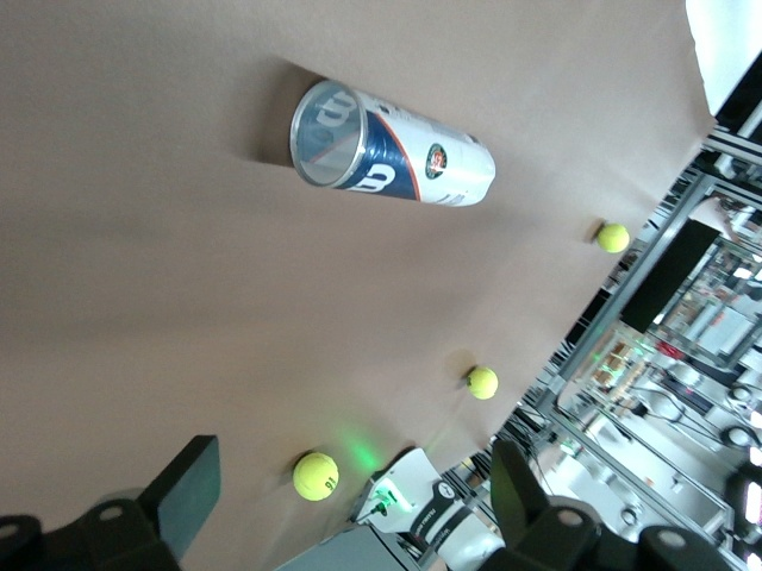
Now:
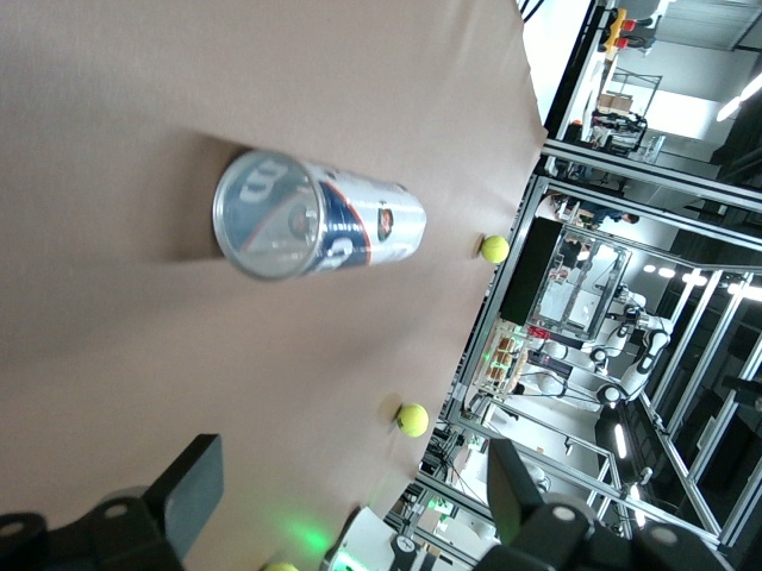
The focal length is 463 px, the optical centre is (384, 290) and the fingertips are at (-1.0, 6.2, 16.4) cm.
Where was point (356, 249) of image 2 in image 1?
[400, 178]
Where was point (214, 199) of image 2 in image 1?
[294, 116]
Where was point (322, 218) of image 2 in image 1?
[361, 141]
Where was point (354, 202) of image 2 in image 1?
[401, 136]
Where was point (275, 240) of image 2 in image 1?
[342, 161]
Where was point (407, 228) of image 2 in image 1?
[466, 176]
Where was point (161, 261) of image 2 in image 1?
[245, 158]
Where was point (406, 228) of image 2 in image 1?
[464, 176]
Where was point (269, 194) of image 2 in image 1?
[344, 122]
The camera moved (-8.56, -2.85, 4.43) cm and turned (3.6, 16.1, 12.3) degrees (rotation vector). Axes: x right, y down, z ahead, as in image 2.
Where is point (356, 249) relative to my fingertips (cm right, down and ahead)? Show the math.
In image 1: (400, 178)
Lens distortion: small
With the camera's turn undone = (400, 178) rotated by (-3.6, -16.1, -12.3) degrees = (247, 218)
Shift in x = 247 - 356 = -109 px
Pixels from centre = 247 - 384 = -137 px
Depth = (focal length * move right - pixels from centre * move ahead) / shift = (463 * (-8.56) - (-137) * 4.43) / (-109) = (-3963.28 - (-606.91)) / (-109) = -3356.37 / (-109) = 30.8 cm
Right of the camera = (x - centre x) * depth / focal length = (356 - 384) * 30.8 / 463 = -1.9 cm
Down from the camera = (y - centre y) * depth / focal length = (249 - 290) * 30.8 / 463 = -2.7 cm
Offset = (right, down, depth) - fingertips = (-1.9, -2.7, 30.8) - (-1.0, 6.2, 16.4) = (-0.9, -8.9, 14.4) cm
If I closed now, would that point be between the fingertips? no
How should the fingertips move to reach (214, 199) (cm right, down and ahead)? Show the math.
In image 1: (294, 116)
Lens distortion: small
With the camera's turn undone = (294, 116) rotated by (-3.6, -16.1, -12.3) degrees = (115, 171)
Shift in x = 115 - 214 = -99 px
Pixels from centre = 115 - 384 = -269 px
Depth = (focal length * move right - pixels from centre * move ahead) / shift = (463 * (-8.56) - (-269) * 4.43) / (-99) = (-3963.28 - (-1191.67)) / (-99) = -2771.61 / (-99) = 28.0 cm
Right of the camera = (x - centre x) * depth / focal length = (214 - 384) * 28.0 / 463 = -10.3 cm
Down from the camera = (y - centre y) * depth / focal length = (199 - 290) * 28.0 / 463 = -5.5 cm
Offset = (right, down, depth) - fingertips = (-10.3, -5.5, 28.0) - (-1.0, 6.2, 16.4) = (-9.3, -11.7, 11.6) cm
If I closed now, would that point be between the fingertips? no
